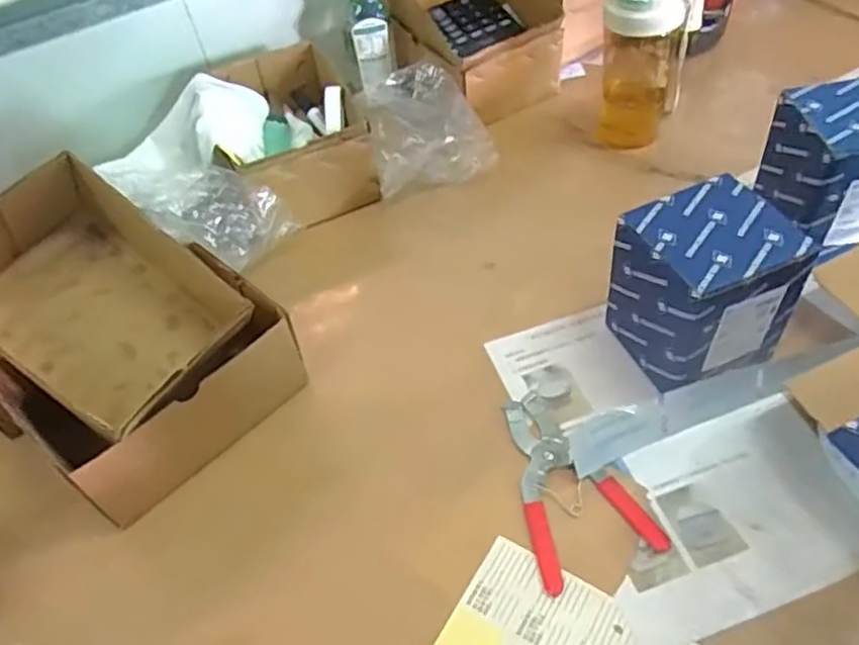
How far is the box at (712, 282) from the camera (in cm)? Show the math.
Edges: (713, 177), (712, 375)
True size across the line of sight ≈ 16.3 cm
Apparent size = √((713 - 712)² + (375 - 177)²) = 198 px
Focal length ≈ 700 px
Depth = focal length · true size / apparent size = 700 · 16.3 / 198 = 57.6 cm
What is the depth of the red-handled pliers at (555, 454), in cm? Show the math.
Edges: (505, 406), (669, 549)
True size across the line of sight ≈ 17.2 cm
Apparent size = √((669 - 505)² + (549 - 406)²) = 218 px
Depth = focal length · true size / apparent size = 700 · 17.2 / 218 = 55.2 cm
